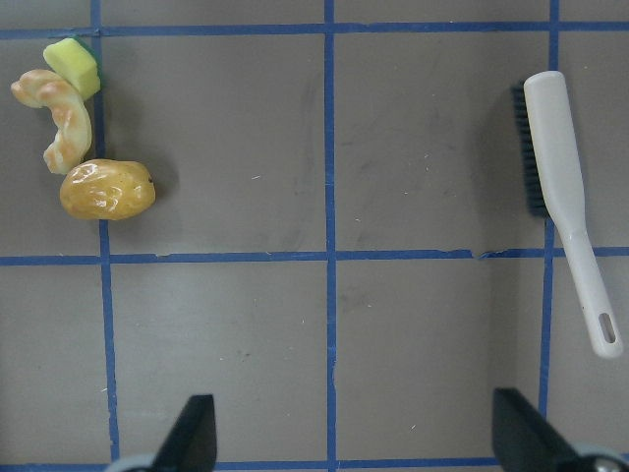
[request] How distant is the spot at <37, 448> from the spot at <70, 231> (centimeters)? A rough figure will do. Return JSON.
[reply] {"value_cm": 25}
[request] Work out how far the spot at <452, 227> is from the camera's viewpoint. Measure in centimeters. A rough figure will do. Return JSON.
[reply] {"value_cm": 49}
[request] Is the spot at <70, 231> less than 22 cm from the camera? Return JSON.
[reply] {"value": false}
